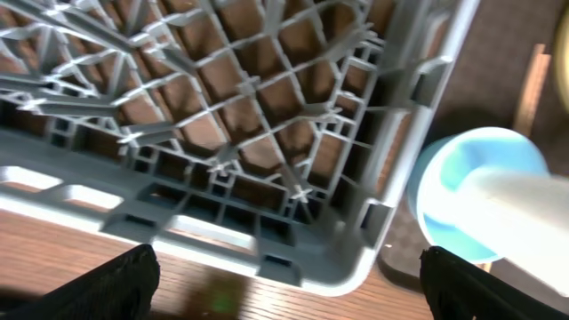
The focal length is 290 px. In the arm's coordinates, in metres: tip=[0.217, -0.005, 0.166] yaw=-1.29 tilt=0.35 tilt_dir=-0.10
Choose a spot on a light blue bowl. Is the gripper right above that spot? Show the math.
Light blue bowl: pixel (496, 148)
Spot straight below the gripper: (260, 172)
Error right in the image ≈ 0.210 m
Error up in the image ≈ 0.024 m
Image right, in the arm's axes = (cos(yaw), sin(yaw)) = (cos(-1.29), sin(-1.29)) = (0.277, -0.961)
Image up, in the arm's axes = (-sin(yaw), cos(yaw)) = (0.961, 0.277)
Move = error right × image right + error up × image up = 0.210 × (0.277, -0.961) + 0.024 × (0.961, 0.277) = (0.081, -0.195) m
Goal = tip + move = (0.217, -0.005) + (0.081, -0.195) = (0.298, -0.200) m
Distance to move = √(0.081² + (-0.195)²) = 0.211 m
Lined up (within 0.02 m)? 0.211 ≥ 0.02, so no
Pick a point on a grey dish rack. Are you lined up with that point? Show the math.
Grey dish rack: pixel (303, 241)
Spot straight below the gripper: (260, 172)
Error right in the image ≈ 0.032 m
Error up in the image ≈ -0.050 m
Image right, in the arm's axes = (cos(yaw), sin(yaw)) = (cos(-1.29), sin(-1.29)) = (0.277, -0.961)
Image up, in the arm's axes = (-sin(yaw), cos(yaw)) = (0.961, 0.277)
Move = error right × image right + error up × image up = 0.032 × (0.277, -0.961) + (-0.050) × (0.961, 0.277) = (-0.039, -0.045) m
Goal = tip + move = (0.217, -0.005) + (-0.039, -0.045) = (0.178, -0.050) m
Distance to move = √((-0.039)² + (-0.045)²) = 0.060 m
Lined up (within 0.02 m)? 0.060 ≥ 0.02, so no
